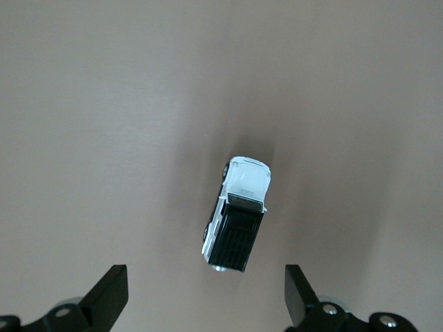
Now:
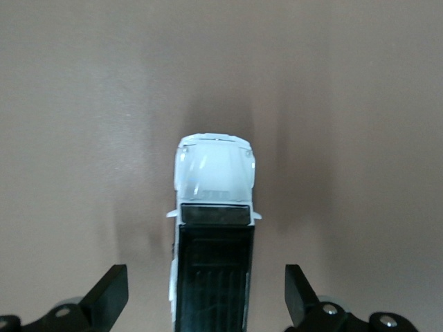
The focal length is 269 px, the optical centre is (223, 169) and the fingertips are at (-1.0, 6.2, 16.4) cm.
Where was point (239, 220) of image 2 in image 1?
[256, 209]
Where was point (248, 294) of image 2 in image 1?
[251, 248]
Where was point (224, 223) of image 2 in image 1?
[248, 208]
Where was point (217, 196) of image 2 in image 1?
[247, 193]
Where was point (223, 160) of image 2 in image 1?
[254, 175]
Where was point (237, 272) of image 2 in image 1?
[249, 234]
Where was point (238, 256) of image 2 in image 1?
[252, 227]
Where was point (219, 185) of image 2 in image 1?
[249, 188]
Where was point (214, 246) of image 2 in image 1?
[242, 218]
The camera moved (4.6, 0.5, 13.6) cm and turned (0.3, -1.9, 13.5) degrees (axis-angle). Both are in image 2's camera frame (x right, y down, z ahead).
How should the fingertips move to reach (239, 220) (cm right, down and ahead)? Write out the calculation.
Same point in image 1: (256, 209)
Lens distortion: small
With the camera's turn undone = (256, 209) rotated by (-0.3, 1.9, -13.5) degrees = (274, 201)
Parallax in x = 274 - 239 = 35 px
Pixels from centre = 274 - 223 = 51 px
Depth = (focal length · move right - pixels from centre · move ahead) / parallax = (269 · 4.6 - 51 · 13.6) / 35 = (1237.4 - 693.6) / 35 = 543.8 / 35 = 15.5 cm
Right of the camera = (x - centre x) · depth / focal length = (239 - 223) · 15.5 / 269 = 0.9 cm
Down from the camera = (y - centre y) · depth / focal length = (220 - 169) · 15.5 / 269 = 2.9 cm
Offset = (right, down, depth) - fingertips = (0.9, 2.9, 15.5) - (-1.0, 6.2, 16.4) = (1.9, -3.3, -0.9) cm
Would closing now pinch that exact spot? no
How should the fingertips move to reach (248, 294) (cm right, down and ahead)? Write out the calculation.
Same point in image 1: (251, 248)
Lens distortion: small
With the camera's turn undone = (251, 248) rotated by (-0.3, 1.9, -13.5) degrees = (278, 240)
Parallax in y = 240 - 294 = -54 px
Pixels from centre = 240 - 169 = 71 px
Depth = (focal length · move down - pixels from centre · move ahead) / parallax = (269 · 0.5 - 71 · 13.6) / (-54) = (134.5 - 965.6) / (-54) = -831.1 / (-54) = 15.4 cm
Right of the camera = (x - centre x) · depth / focal length = (248 - 223) · 15.4 / 269 = 1.4 cm
Down from the camera = (y - centre y) · depth / focal length = (294 - 169) · 15.4 / 269 = 7.2 cm
Offset = (right, down, depth) - fingertips = (1.4, 7.2, 15.4) - (-1.0, 6.2, 16.4) = (2.4, 1.0, -1.0) cm
Would closing now pinch that exact spot? maybe
